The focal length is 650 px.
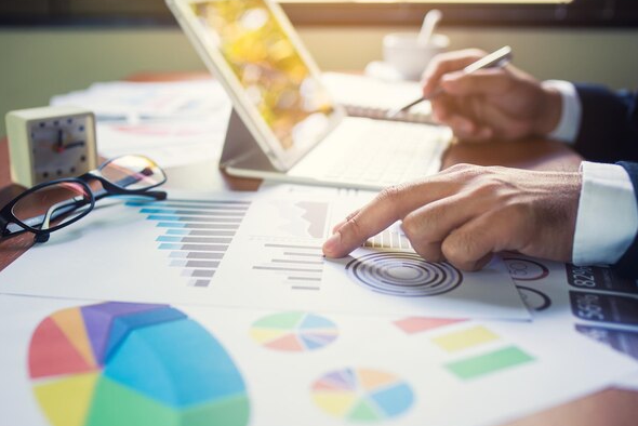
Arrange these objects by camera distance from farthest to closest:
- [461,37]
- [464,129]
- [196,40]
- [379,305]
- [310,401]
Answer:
[461,37] → [464,129] → [196,40] → [379,305] → [310,401]

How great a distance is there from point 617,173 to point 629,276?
3.9 inches

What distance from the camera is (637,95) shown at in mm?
1138

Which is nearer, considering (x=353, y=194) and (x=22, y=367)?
(x=22, y=367)

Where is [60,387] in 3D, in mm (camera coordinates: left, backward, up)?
(160, -397, -108)

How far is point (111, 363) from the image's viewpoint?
1.38ft

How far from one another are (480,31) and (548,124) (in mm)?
768

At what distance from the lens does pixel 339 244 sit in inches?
23.2

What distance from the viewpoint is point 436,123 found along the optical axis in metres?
1.13

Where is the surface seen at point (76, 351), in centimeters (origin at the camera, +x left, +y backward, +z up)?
(16, -43, -9)

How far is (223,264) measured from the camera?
1.87 ft

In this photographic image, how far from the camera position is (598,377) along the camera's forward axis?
41 cm

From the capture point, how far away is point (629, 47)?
1.72 meters

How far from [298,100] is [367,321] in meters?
0.57

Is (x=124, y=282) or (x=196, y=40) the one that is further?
(x=196, y=40)

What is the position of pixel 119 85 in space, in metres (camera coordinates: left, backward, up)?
(0.43, -1.39, 0.27)

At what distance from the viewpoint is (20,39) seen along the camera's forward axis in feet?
6.07

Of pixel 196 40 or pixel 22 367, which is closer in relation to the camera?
pixel 22 367

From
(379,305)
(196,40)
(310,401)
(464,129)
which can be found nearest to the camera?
(310,401)

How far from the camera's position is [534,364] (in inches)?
16.6

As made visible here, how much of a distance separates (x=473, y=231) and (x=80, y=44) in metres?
1.61

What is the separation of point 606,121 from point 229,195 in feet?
2.43

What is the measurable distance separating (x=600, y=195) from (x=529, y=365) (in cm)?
22
